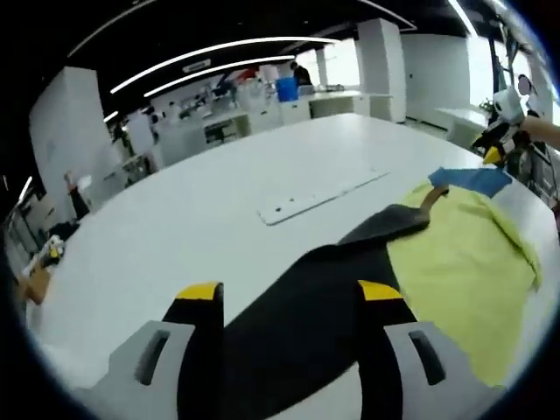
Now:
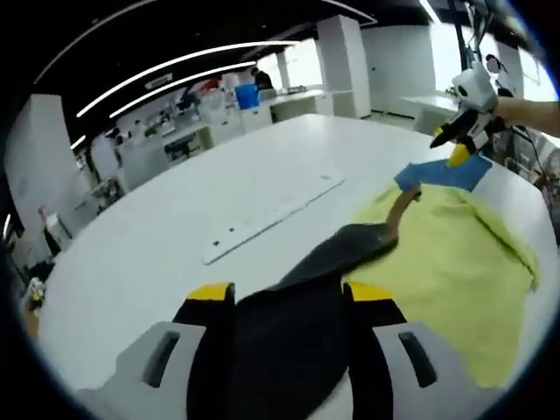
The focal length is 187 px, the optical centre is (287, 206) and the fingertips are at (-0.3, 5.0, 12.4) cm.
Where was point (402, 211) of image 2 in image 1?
[433, 202]
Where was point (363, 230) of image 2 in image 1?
[404, 209]
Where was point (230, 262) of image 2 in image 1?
[292, 226]
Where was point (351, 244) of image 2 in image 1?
[397, 216]
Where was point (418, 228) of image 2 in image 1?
[444, 218]
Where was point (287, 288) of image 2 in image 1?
[346, 245]
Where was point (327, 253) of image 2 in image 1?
[378, 221]
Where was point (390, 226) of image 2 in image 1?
[423, 211]
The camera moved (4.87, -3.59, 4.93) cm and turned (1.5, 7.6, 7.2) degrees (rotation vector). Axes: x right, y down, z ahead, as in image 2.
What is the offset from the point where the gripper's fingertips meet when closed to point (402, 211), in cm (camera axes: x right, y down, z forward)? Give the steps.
In image 1: (433, 202)
Lens distortion: too large to triangulate
Depth by eye ~ 23.2 cm
Right of the camera ~ 16.6 cm
Down from the camera ~ 0.8 cm
Offset = (right, down, depth) - fingertips = (16.6, 0.8, 23.2) - (-0.3, 5.0, 12.4) = (16.9, -4.2, 10.8) cm
If I closed now, would that point be between the fingertips? no
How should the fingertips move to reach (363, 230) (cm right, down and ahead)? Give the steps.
In image 1: (404, 209)
Lens distortion: too large to triangulate
Depth by eye ~ 20.4 cm
Right of the camera ~ 8.9 cm
Down from the camera ~ 2.9 cm
Offset = (right, down, depth) - fingertips = (8.9, 2.9, 20.4) - (-0.3, 5.0, 12.4) = (9.2, -2.1, 8.0) cm
If I closed now, would that point be between the fingertips? no
